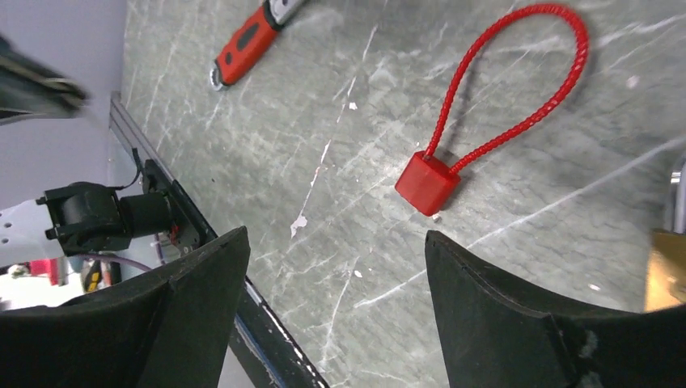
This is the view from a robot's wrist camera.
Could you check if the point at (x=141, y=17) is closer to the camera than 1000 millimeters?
Yes.

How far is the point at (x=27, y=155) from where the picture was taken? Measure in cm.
62.8 centimeters, roughly.

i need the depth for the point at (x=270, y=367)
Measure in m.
0.419 meters.

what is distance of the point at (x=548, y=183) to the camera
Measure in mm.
Approximately 199 millimeters.

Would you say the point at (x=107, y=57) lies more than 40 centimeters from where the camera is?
Yes.

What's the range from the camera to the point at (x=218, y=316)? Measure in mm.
The camera is 114 millimeters from the point at (x=218, y=316).

